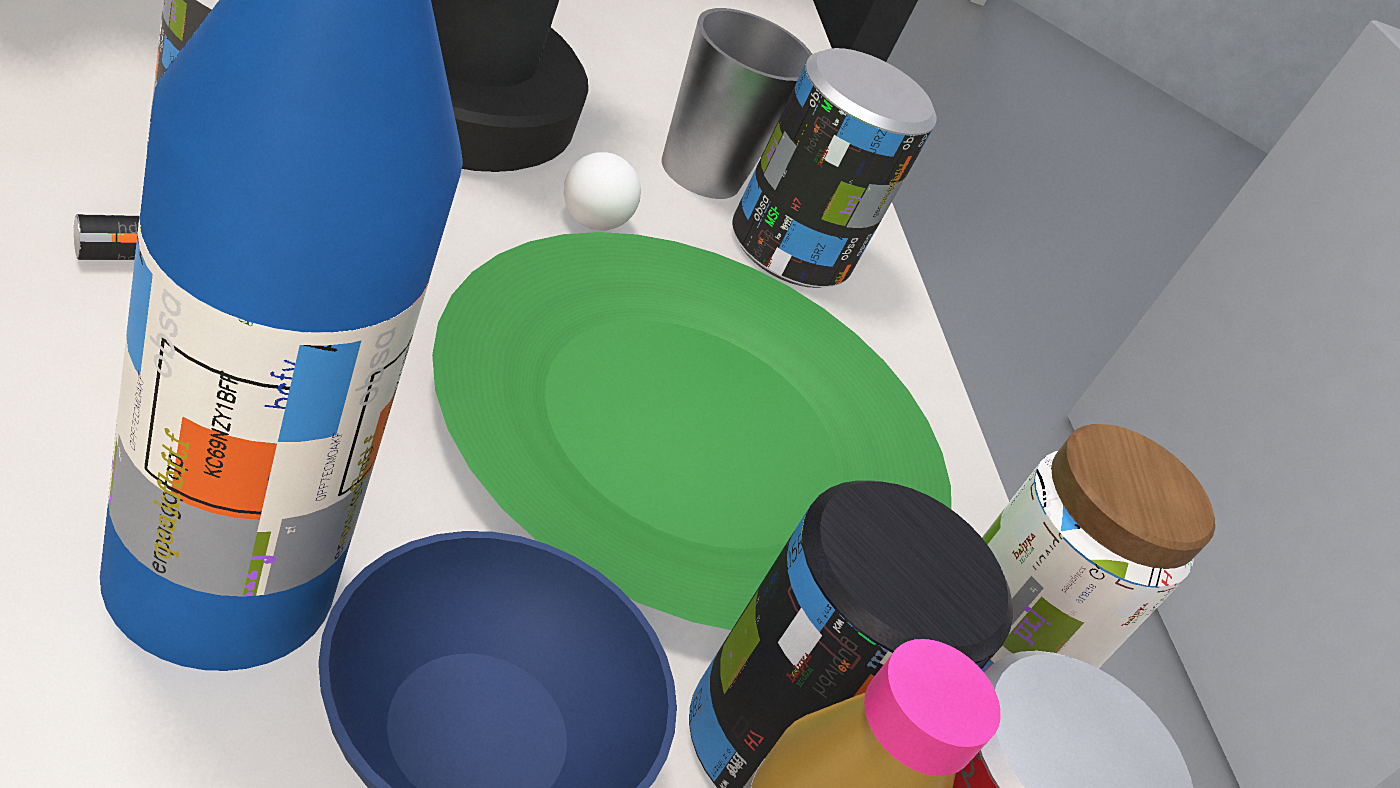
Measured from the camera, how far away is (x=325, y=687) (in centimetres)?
38.2

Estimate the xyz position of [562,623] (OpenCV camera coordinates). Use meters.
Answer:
(-0.049, 0.081, 0.457)

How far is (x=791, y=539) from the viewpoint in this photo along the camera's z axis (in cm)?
41.7

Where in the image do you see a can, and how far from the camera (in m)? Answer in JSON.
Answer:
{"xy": [832, 167], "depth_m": 0.654}

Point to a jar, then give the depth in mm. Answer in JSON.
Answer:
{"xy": [1097, 542], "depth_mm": 478}

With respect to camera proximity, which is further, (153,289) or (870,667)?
(870,667)

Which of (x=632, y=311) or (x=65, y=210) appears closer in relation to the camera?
(x=65, y=210)

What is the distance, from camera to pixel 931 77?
322.8cm

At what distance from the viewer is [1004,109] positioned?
3252 millimetres

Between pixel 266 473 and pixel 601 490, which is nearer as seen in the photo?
pixel 266 473

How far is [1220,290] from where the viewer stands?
79.23 inches

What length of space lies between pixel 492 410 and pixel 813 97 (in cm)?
24.0

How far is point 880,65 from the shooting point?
0.682 meters

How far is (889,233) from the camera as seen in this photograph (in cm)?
78.5

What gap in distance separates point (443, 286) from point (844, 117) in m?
0.213

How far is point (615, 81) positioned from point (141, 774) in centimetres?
52.8

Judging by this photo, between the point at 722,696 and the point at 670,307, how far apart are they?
0.246 m

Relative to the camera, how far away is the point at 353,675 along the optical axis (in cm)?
41.2

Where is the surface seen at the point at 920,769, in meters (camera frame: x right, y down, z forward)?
(0.052, 0.089, 0.304)
